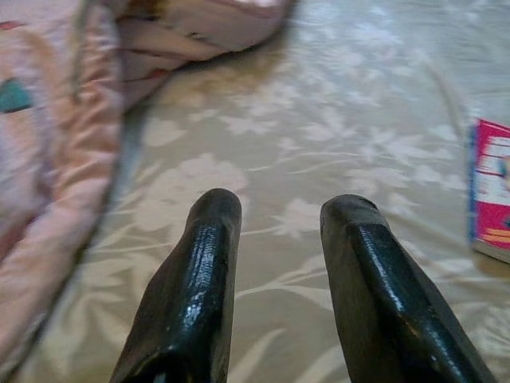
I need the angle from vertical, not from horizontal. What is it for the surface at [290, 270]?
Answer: 90 degrees
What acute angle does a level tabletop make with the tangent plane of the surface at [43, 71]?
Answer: 23 degrees
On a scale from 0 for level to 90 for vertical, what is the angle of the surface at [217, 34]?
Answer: 78 degrees
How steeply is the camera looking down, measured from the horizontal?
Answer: 52 degrees
